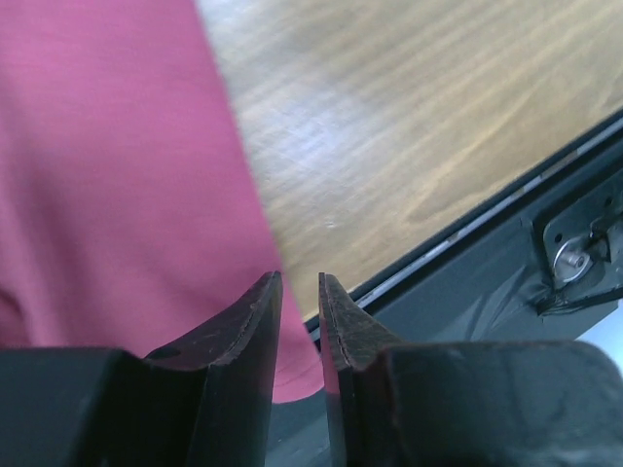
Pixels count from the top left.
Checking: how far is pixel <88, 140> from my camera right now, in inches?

About 5.3 inches.

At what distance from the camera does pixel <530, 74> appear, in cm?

Around 18.8 centimeters.

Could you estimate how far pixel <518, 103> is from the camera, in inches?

Roughly 7.5 inches from the viewpoint.

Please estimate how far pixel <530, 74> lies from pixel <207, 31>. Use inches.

About 6.1 inches, straight-line.

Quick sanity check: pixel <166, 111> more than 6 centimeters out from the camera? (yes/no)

Yes

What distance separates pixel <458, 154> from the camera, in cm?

18.9 centimeters from the camera.

